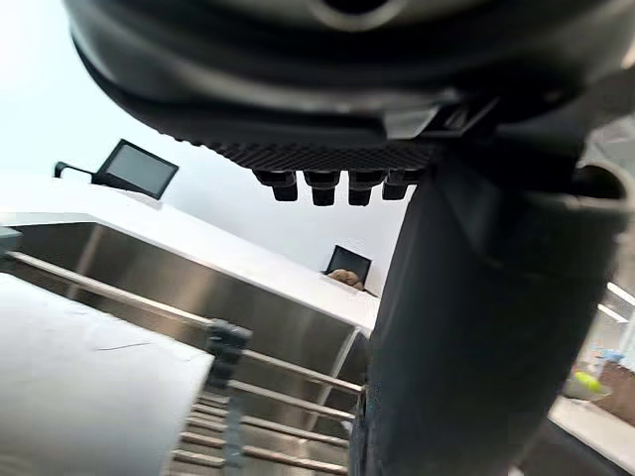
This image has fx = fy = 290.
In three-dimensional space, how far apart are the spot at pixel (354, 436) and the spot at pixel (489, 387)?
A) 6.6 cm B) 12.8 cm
A)
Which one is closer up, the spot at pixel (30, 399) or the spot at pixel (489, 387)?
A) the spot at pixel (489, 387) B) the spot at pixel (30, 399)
A)
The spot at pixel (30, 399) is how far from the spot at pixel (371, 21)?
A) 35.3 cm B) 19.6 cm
B)
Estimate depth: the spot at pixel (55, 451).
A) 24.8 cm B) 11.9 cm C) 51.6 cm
B)
